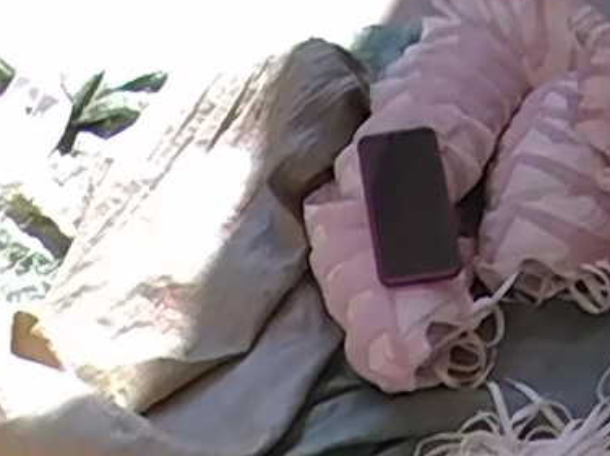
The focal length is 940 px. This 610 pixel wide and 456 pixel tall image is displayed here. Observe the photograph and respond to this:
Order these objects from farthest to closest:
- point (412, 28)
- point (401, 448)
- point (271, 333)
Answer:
point (412, 28) > point (271, 333) > point (401, 448)

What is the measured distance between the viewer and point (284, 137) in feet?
3.48

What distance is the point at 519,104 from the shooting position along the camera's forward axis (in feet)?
3.60

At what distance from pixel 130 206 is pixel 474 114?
394 millimetres

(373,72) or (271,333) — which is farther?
(373,72)

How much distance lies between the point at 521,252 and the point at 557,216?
5.2 centimetres

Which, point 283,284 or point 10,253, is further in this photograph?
point 10,253

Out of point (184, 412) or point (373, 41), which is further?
point (373, 41)

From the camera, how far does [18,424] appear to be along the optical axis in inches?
32.00

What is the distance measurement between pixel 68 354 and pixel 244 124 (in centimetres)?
32.9

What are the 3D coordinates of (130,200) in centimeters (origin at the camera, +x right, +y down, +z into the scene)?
(-19.4, -3.0, 107.8)

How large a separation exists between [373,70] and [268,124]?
0.22 meters

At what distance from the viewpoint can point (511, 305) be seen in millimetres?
981

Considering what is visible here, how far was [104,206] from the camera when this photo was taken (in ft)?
3.52

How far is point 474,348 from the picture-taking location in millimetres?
960

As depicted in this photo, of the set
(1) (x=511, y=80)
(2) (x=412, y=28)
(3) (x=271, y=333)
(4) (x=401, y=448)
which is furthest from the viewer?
(2) (x=412, y=28)

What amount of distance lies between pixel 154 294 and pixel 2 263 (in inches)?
8.13

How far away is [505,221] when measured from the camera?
3.158 feet

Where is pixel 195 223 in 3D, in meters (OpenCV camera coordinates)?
(-0.120, -0.005, 1.053)

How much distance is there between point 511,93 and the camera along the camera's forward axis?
1095 mm

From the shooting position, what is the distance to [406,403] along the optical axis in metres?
0.91

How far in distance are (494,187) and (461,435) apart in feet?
0.92

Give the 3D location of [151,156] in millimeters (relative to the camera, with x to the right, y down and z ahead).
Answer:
(-175, -81, 1105)
